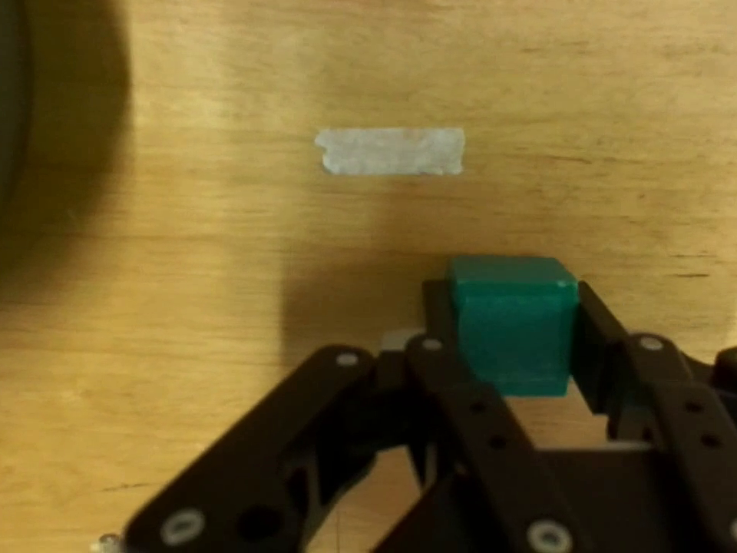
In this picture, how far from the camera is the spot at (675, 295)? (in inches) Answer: Its depth is about 7 in.
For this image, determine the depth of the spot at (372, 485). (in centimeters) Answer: The depth is 19 cm.
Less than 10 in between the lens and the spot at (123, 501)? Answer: yep
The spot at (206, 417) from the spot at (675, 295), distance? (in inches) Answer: Best guess: 6 in.
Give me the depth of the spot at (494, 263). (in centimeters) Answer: The camera is 16 cm from the spot at (494, 263).
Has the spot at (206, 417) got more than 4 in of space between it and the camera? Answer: yep
